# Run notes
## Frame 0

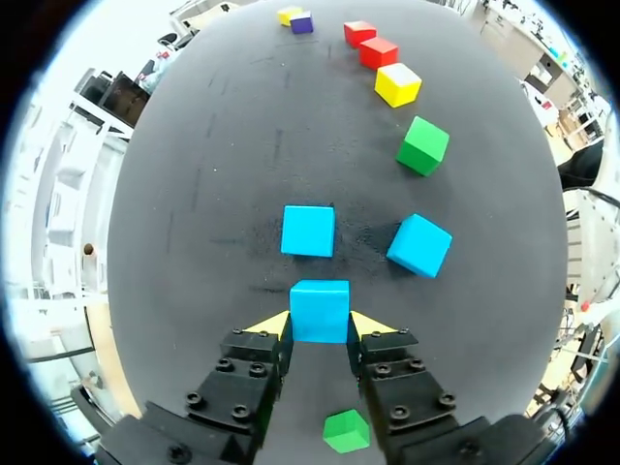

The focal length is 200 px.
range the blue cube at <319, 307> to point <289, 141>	140 mm
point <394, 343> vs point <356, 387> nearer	Point <394, 343>
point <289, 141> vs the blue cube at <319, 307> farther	Point <289, 141>
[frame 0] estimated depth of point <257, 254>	159 mm
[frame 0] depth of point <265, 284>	156 mm
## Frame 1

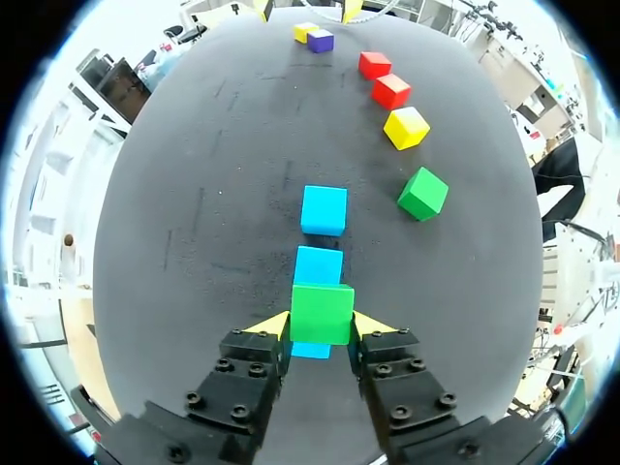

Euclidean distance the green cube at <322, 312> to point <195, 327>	142 mm
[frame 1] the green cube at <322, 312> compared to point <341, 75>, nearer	The green cube at <322, 312>
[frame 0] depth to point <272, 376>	61 mm
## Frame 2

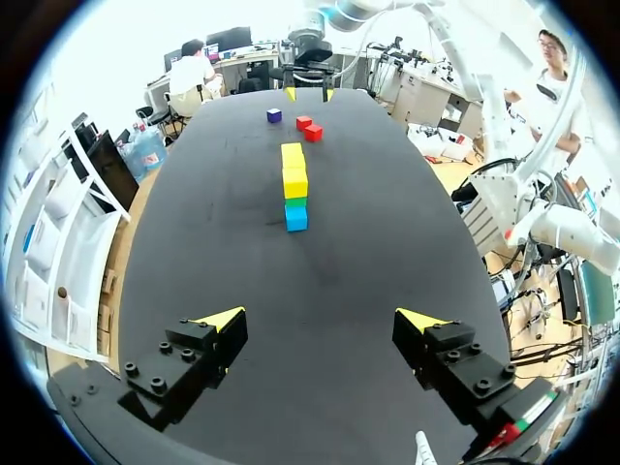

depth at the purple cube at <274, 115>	479 mm
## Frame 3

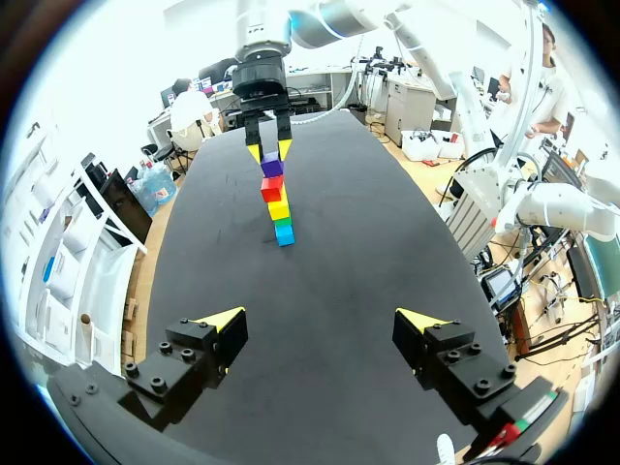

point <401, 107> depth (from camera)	1635 mm
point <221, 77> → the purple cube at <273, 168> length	2761 mm
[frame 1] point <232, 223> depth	171 mm
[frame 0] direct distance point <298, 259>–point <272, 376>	100 mm
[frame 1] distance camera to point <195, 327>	155 mm
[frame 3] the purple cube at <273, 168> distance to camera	316 mm
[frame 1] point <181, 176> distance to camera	179 mm
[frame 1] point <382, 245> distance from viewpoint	169 mm
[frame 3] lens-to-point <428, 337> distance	70 mm
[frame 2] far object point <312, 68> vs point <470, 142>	Point <470, 142>
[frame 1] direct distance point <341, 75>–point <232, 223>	228 mm
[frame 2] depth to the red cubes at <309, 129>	429 mm
